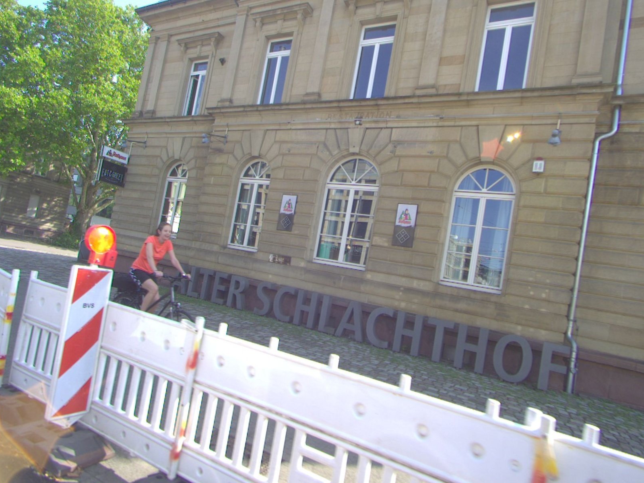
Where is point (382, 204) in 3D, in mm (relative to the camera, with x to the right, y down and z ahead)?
(1504, -882, 9858)

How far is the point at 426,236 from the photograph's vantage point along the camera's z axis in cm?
925

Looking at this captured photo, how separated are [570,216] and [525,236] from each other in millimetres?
874

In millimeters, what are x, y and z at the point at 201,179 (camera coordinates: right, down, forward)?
(-4176, -2068, 13815)

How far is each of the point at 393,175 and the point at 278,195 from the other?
3.43 metres

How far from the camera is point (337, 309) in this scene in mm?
10025

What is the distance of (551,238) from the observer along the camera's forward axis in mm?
8059

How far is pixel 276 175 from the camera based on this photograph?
11587mm

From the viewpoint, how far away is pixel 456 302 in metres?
8.71

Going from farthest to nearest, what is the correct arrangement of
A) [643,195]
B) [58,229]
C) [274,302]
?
[58,229], [274,302], [643,195]

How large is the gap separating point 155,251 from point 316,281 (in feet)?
17.6

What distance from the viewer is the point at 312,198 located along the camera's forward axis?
10.9m

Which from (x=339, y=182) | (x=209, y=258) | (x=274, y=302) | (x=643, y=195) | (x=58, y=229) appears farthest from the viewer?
(x=58, y=229)

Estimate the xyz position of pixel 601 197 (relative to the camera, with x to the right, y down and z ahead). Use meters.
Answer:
(5.72, -0.86, 8.16)

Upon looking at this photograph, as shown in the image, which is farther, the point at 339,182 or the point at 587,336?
the point at 339,182

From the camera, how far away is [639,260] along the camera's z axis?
772cm

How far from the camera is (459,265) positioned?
953 centimetres

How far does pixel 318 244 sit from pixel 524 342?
220 inches

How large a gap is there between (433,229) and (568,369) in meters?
3.78

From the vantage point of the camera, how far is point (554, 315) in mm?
7836

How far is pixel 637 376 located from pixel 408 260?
4.81 meters

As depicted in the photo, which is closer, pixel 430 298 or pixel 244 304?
pixel 430 298

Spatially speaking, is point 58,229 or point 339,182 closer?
point 339,182
